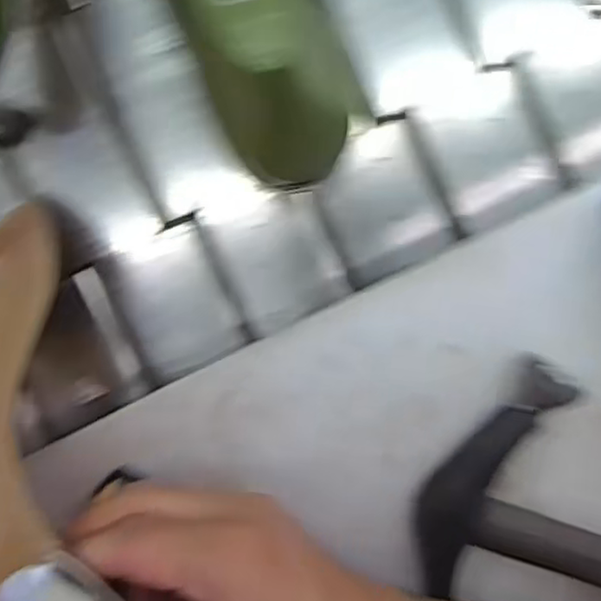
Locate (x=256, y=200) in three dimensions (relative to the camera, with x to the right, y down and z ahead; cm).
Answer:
(-2.4, -5.6, 35.7)

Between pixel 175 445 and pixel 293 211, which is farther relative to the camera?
pixel 293 211

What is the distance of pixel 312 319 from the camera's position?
31.3 centimetres

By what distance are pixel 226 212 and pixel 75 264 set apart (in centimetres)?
8.9

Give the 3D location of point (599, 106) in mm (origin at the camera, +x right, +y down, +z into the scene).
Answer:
(160, -104, 345)

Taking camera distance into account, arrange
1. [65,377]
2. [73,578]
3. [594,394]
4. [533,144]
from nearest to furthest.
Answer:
[73,578] < [594,394] < [533,144] < [65,377]

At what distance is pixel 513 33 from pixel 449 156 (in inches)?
2.89

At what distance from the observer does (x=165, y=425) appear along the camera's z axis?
12.55 inches

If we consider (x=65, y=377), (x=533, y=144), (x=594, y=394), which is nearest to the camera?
(x=594, y=394)

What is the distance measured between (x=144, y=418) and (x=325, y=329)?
0.10 meters

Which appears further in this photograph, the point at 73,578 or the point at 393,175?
the point at 393,175

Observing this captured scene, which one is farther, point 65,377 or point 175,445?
point 65,377

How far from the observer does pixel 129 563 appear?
0.25 metres

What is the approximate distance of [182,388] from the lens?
0.32 m

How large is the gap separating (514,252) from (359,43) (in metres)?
0.14

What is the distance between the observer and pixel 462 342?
31.3 centimetres

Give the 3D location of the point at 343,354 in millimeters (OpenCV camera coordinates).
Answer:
(20, 25, 317)

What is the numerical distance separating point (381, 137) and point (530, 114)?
8.1 cm

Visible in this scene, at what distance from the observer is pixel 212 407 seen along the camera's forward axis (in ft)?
1.05

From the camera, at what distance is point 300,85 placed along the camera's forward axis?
20.4cm

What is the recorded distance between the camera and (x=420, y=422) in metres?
0.32

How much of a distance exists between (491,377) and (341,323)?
0.247 feet

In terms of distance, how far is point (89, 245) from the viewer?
14.24 inches
